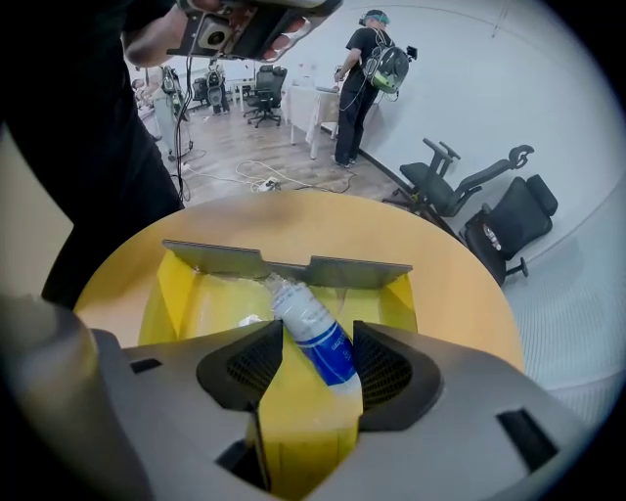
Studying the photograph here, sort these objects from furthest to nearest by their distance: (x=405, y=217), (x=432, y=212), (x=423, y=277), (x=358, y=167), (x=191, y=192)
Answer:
(x=358, y=167) → (x=432, y=212) → (x=191, y=192) → (x=405, y=217) → (x=423, y=277)

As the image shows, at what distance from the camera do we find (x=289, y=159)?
59.03 inches

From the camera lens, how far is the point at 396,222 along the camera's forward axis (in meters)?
0.213

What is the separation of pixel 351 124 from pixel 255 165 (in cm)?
105.7

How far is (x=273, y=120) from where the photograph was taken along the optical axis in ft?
6.768

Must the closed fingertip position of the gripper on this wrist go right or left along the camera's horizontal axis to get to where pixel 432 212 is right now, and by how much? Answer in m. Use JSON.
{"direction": "right", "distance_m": 1.324}

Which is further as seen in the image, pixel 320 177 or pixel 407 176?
pixel 320 177

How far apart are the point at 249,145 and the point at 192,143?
791 millimetres

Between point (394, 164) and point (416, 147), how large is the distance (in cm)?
33.3

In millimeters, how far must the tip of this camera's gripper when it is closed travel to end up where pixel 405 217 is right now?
224

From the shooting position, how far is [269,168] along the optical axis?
137.3 centimetres

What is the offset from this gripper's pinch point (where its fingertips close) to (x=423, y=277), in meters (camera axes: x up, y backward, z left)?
(0.016, -0.064, -0.152)

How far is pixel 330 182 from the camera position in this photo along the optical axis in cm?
139.6

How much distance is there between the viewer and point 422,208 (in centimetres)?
111.8

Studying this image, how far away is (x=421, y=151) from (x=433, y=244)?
1.677 metres

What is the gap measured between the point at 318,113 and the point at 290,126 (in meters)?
1.305

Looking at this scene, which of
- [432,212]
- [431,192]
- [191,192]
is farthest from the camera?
[432,212]

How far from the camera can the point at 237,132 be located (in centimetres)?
174.2

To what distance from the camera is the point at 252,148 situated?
153.9 centimetres

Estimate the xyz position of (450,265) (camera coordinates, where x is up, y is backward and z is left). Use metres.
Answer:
(-0.025, -0.186, -0.217)

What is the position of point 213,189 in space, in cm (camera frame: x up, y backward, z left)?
(55.8, -115.5, 92.3)

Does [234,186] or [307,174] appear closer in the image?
[234,186]

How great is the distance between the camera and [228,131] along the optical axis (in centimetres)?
174.6

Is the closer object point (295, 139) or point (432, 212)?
point (432, 212)

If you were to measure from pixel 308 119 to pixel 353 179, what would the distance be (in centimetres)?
75.8

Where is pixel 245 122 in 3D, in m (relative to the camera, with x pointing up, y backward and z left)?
(2.202, -1.957, 1.195)
